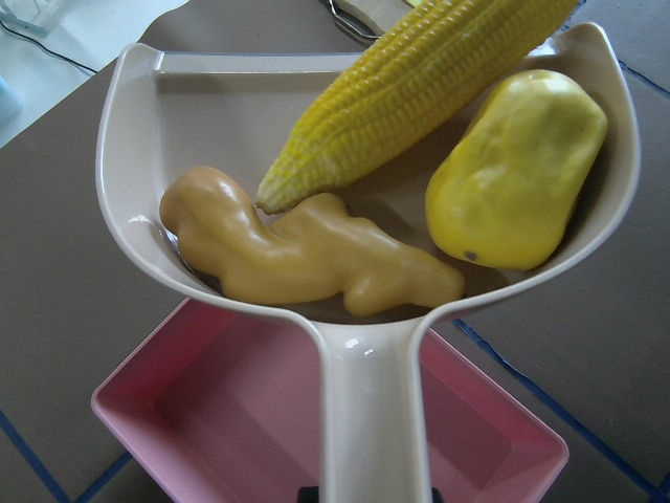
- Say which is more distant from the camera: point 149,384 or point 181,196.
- point 149,384
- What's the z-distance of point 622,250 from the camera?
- 53.9 cm
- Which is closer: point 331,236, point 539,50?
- point 331,236
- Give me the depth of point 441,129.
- 22.6 cm
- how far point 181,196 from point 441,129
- 12.0 cm
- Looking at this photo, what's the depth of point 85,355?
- 52.4 cm
